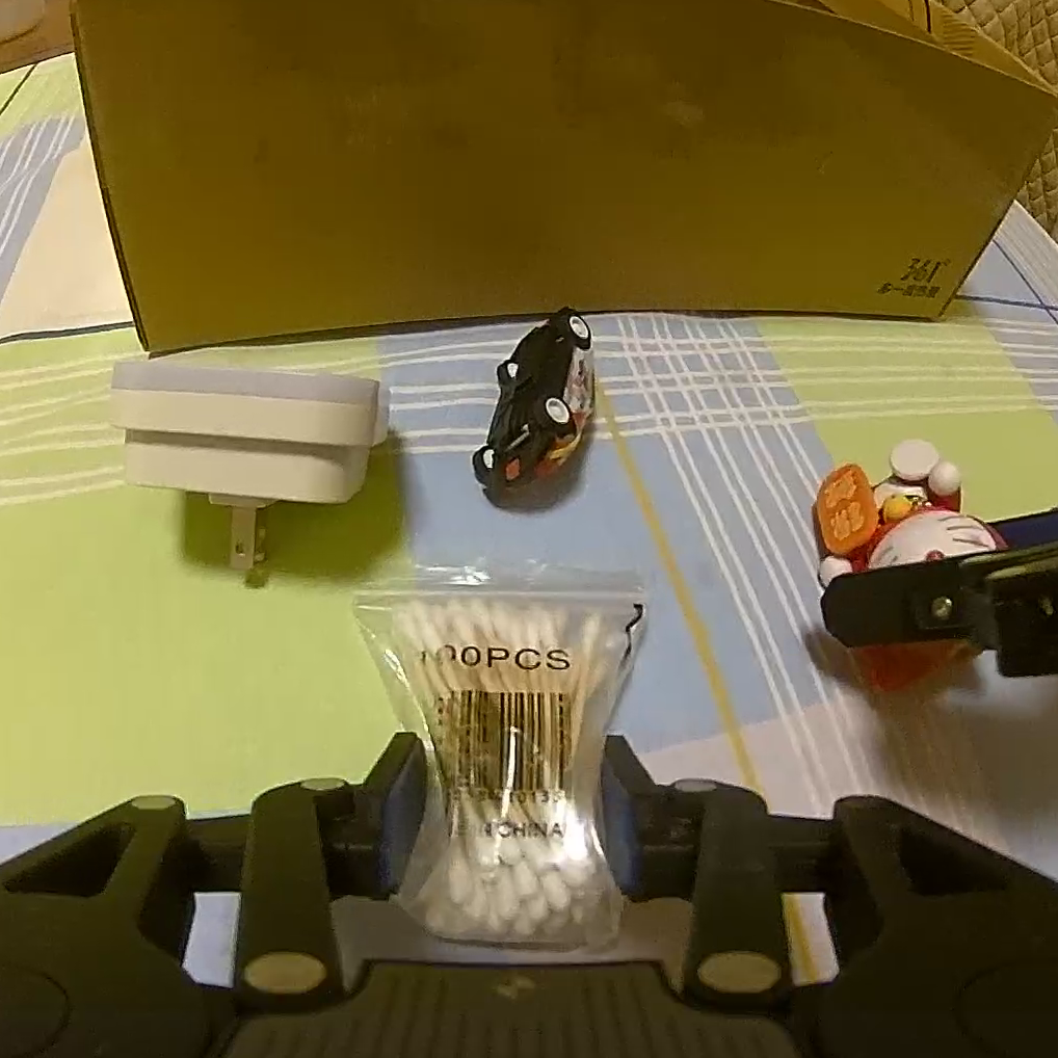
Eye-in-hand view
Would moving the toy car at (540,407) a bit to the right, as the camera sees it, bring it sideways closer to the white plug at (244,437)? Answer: no
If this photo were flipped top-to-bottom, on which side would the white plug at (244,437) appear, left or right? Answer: left
